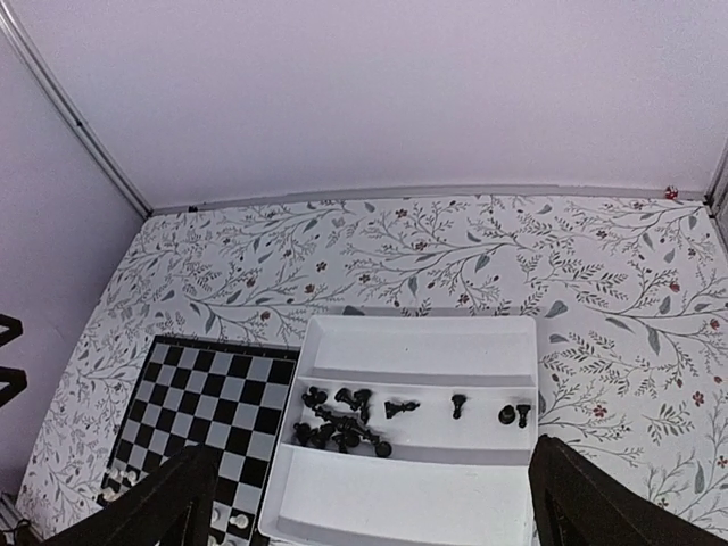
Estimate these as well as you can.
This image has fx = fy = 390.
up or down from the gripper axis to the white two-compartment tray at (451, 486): Down.
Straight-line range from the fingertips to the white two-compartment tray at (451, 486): 30.6 cm.
